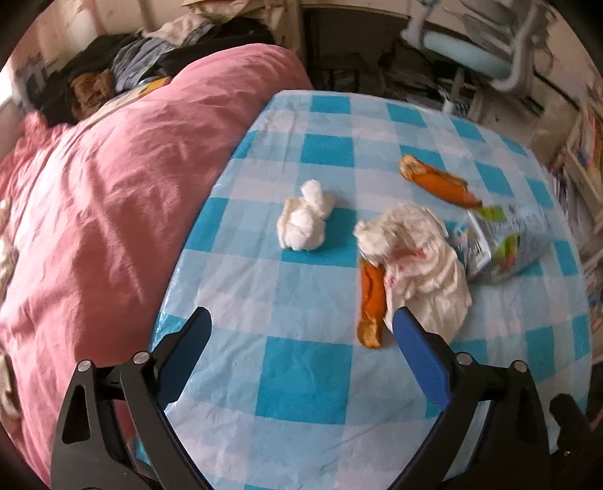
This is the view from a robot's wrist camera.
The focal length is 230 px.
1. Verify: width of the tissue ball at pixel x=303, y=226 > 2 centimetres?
Yes
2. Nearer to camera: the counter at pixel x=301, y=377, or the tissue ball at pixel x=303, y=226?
The counter
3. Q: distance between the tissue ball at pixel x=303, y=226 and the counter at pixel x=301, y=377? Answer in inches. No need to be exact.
About 4 inches
